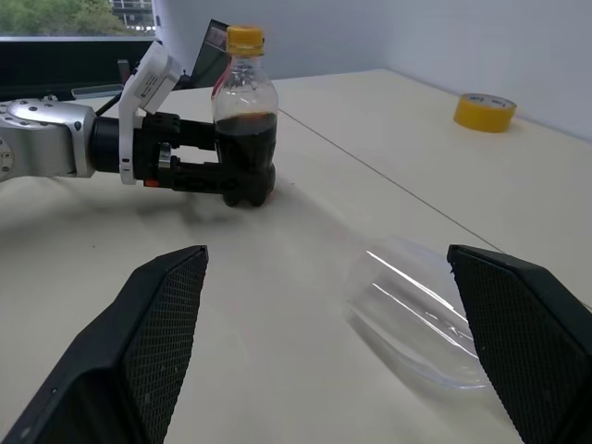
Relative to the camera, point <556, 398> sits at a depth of 6.3 centimetres.
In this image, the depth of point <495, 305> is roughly 8.1 centimetres.
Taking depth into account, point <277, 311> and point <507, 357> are 19.4 centimetres apart.
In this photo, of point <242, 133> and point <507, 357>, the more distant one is point <242, 133>.
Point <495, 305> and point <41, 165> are 32.6 centimetres apart.
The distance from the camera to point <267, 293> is 27.1 centimetres.
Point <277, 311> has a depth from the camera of 25.9 centimetres.
